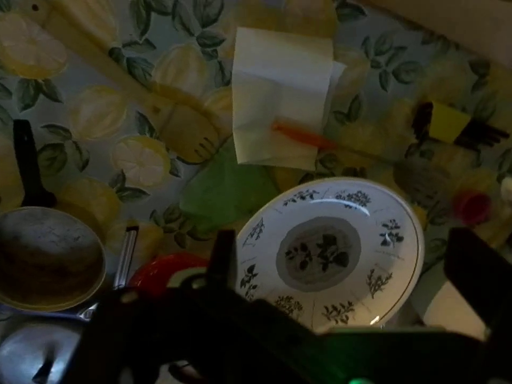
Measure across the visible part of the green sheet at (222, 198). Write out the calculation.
Physical span ≈ 11.2 cm
Edges: (204, 218), (254, 165)
Span in the image = √((254 - 204)² + (218 - 165)²) = 73 px
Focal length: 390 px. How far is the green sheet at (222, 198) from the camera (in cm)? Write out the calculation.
Depth = focal length × physical span / span in the image = 390 × 11.2 / 73 = 59.8 cm
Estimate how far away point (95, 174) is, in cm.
54.6
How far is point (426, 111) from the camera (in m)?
0.594
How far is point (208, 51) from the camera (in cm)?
50.7
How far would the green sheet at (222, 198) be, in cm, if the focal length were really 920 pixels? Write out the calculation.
Depth = focal length × physical span / span in the image = 920 × 11.2 / 73 = 141.2 cm
